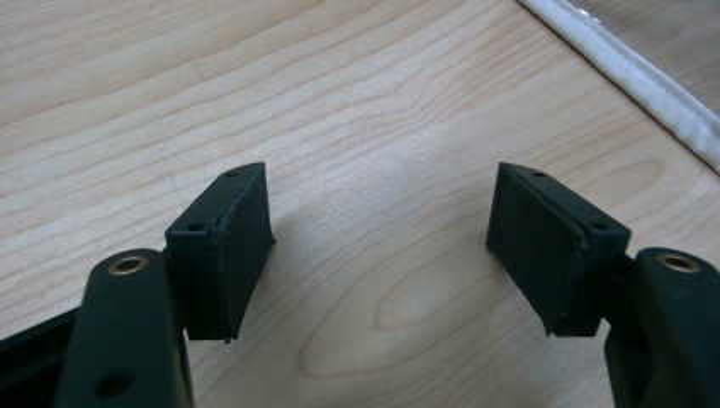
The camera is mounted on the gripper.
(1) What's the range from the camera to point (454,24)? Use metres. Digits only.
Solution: 0.148
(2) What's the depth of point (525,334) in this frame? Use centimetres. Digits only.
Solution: 9.9
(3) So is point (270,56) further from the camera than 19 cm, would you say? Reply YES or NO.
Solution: NO.
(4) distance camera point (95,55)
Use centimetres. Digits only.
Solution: 13.7
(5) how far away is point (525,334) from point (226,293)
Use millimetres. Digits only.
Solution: 77
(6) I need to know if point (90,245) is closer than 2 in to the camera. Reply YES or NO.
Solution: NO.
